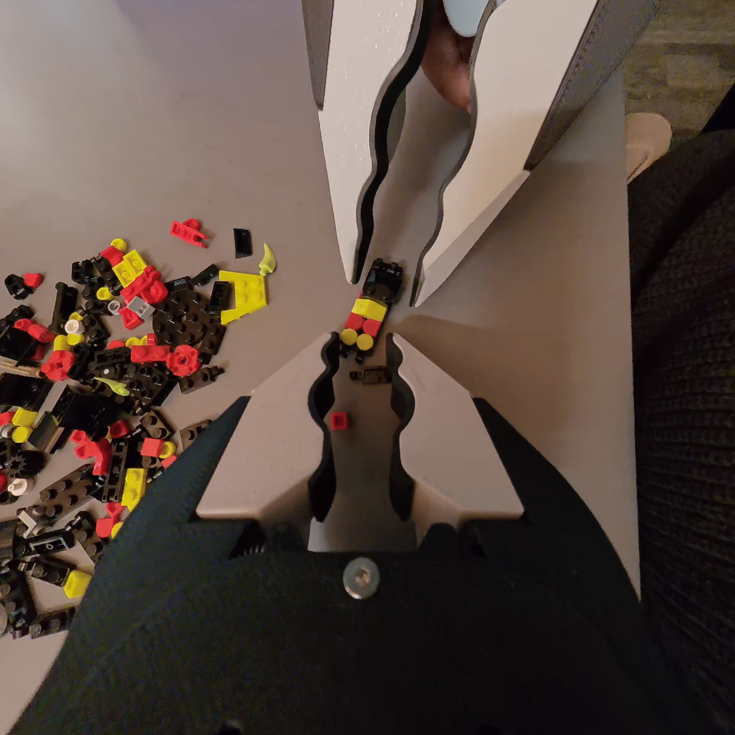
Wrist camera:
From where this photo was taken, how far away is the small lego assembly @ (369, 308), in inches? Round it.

6

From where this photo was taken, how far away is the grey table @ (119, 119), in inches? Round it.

8

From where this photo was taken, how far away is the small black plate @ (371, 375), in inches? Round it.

6

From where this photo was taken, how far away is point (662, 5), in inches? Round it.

44

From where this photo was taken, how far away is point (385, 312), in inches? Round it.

6

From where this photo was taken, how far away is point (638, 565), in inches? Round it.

5

